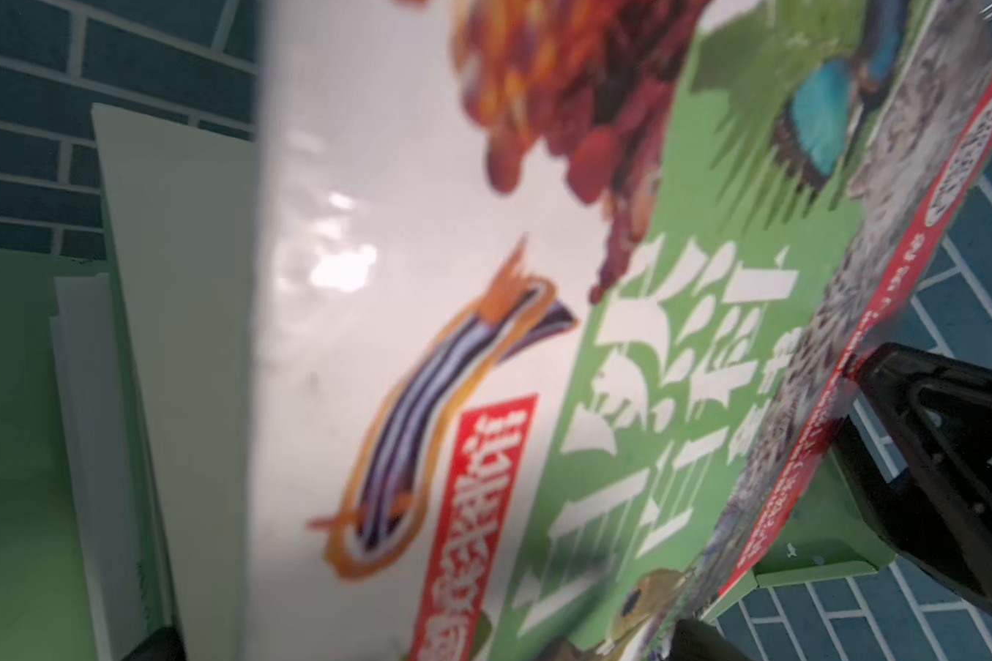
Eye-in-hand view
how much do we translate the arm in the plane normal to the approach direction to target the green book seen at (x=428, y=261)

right: 0.1 cm, up: 7.5 cm

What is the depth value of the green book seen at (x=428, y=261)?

4.6 cm

